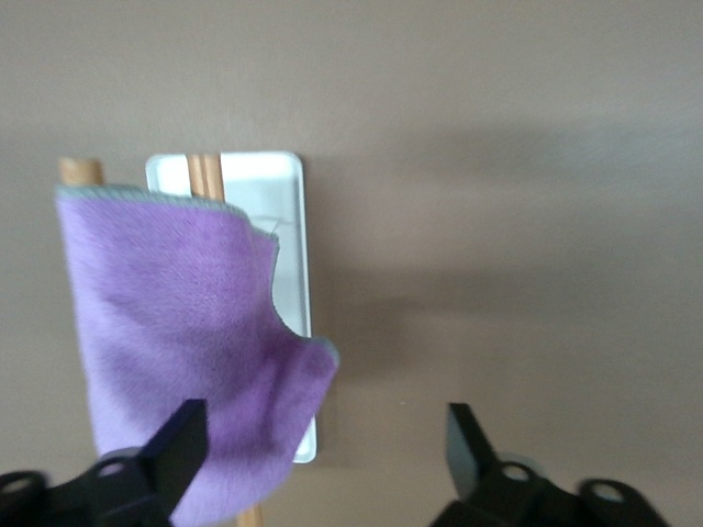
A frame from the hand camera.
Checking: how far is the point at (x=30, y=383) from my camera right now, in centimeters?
Looks like 34.5 cm.
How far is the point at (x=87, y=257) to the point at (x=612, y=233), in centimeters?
Just about 30.5 cm.
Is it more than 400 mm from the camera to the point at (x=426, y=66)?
No.
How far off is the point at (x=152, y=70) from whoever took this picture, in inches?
Maybe 10.8 in.
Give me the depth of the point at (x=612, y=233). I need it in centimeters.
About 28.6 cm.
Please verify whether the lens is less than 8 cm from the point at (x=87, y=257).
No.
